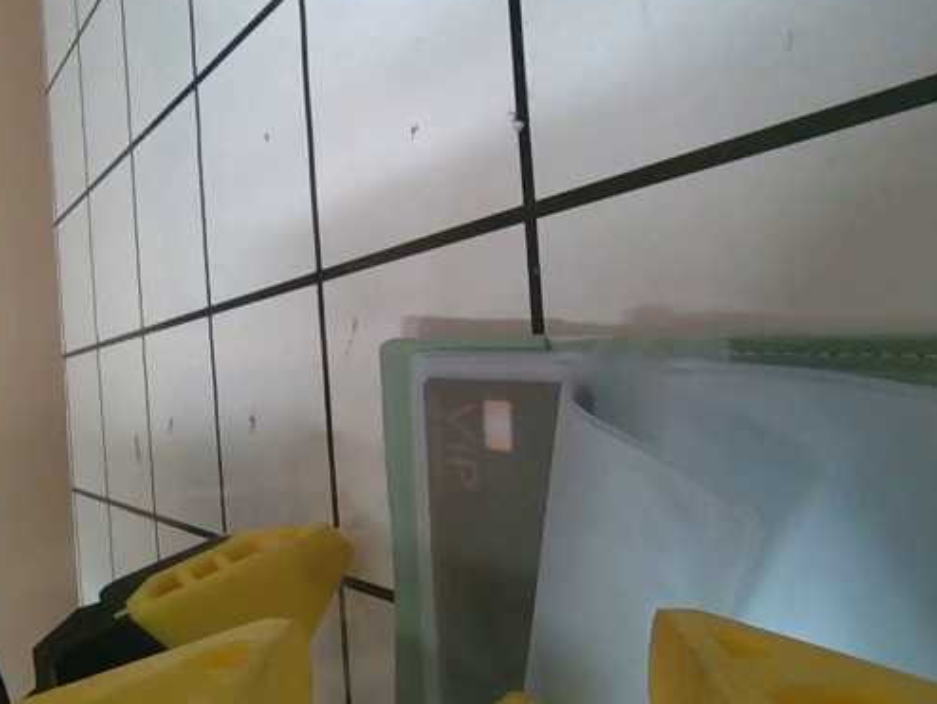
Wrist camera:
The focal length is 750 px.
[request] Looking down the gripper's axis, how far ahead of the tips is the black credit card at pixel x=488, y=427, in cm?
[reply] About 8.0 centimetres.
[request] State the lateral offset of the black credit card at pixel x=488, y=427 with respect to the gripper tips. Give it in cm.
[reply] Right 0.4 centimetres.
